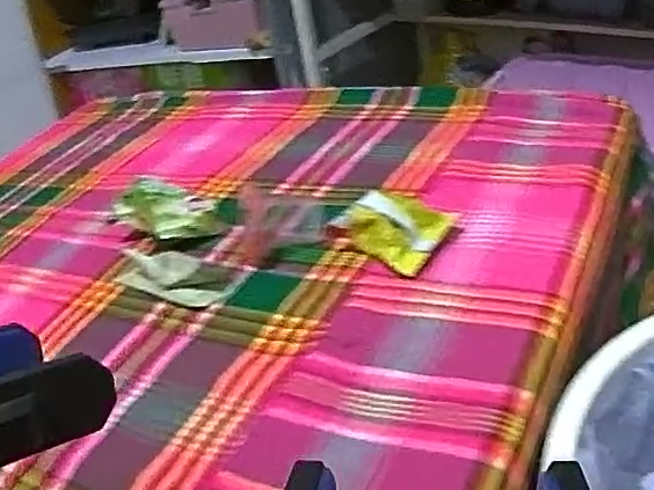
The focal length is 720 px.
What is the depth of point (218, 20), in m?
1.117
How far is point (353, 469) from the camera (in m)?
0.267
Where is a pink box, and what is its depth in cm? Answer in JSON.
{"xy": [200, 22], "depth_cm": 113.4}
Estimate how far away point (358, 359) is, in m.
0.319
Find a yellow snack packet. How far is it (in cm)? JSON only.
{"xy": [392, 226], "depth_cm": 37.1}
